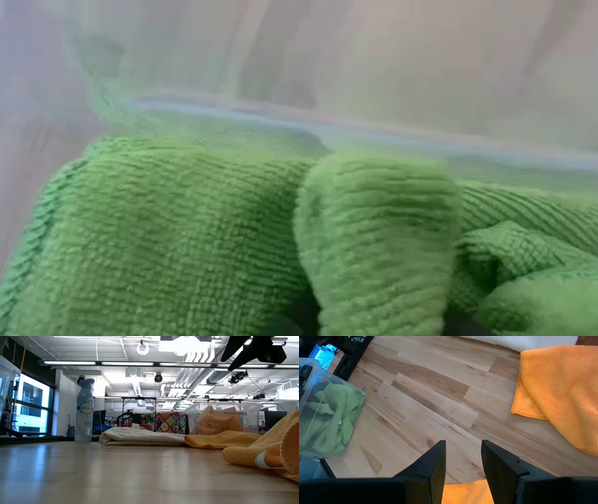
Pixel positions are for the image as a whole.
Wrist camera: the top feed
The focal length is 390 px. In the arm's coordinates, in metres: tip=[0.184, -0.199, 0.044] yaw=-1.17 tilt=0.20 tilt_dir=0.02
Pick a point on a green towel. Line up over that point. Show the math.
Green towel: pixel (163, 274)
Where the gripper would land: (345, 239)
Gap right in the image ≈ -0.049 m
Gap up in the image ≈ 0.010 m (as if seen from straight overhead; perspective puts the point's pixel below the landing spot)
Image right, in the arm's axes = (cos(yaw), sin(yaw)) = (cos(-1.17), sin(-1.17)) = (0.390, -0.921)
Image up, in the arm's axes = (-sin(yaw), cos(yaw)) = (0.921, 0.390)
Move = gap right × image right + gap up × image up = -0.049 × (0.390, -0.921) + 0.010 × (0.921, 0.390) = (-0.010, 0.049) m
New position = tip + move = (0.184, -0.199) + (-0.010, 0.049) = (0.174, -0.150) m
Length of the move = √((-0.010)² + 0.049²) = 0.050 m
Lined up before the move (within 0.02 m)? 0.050 ≥ 0.02, so no
